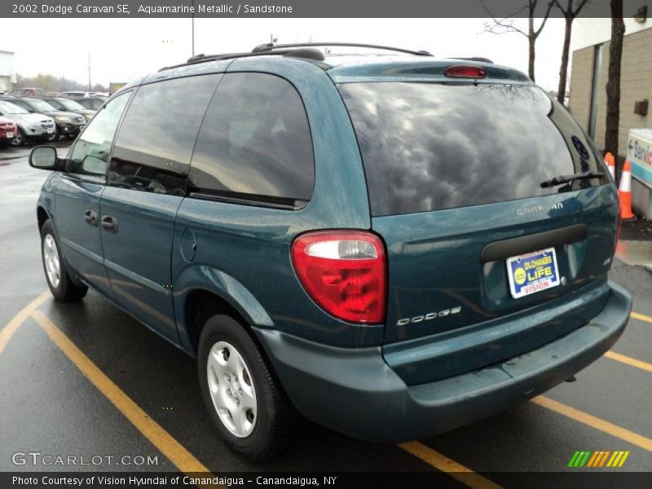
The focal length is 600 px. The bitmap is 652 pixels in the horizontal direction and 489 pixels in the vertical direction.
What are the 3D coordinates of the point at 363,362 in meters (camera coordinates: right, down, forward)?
(0.14, 0.44, 2.27)

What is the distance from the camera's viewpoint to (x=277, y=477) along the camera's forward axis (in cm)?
280

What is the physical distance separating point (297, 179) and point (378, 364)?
81 cm

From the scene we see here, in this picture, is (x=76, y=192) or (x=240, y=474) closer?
(x=240, y=474)

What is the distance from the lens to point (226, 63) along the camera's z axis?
10.1 ft

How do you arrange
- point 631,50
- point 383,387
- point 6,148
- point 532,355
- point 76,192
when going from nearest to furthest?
point 383,387, point 532,355, point 76,192, point 631,50, point 6,148

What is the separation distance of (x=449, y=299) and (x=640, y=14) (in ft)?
52.0

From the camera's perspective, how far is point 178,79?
3447mm

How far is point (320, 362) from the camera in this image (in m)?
2.32

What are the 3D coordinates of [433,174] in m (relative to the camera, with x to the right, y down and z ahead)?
(0.43, -0.28, 2.39)

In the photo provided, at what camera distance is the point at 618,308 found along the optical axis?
3.10 m

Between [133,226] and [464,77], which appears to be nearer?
[464,77]

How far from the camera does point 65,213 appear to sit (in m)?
4.47

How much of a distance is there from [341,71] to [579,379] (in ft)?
8.24

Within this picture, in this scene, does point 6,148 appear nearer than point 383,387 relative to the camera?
No

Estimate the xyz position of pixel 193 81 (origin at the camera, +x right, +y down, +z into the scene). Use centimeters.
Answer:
(-72, -89, 329)

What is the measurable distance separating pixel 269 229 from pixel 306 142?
39 centimetres

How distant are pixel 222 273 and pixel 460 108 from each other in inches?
50.0

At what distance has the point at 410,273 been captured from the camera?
2264mm

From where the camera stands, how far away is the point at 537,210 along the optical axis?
2604mm

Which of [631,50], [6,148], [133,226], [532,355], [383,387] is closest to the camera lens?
[383,387]

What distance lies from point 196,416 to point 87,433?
1.86ft

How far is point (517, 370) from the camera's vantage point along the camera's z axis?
8.29 feet
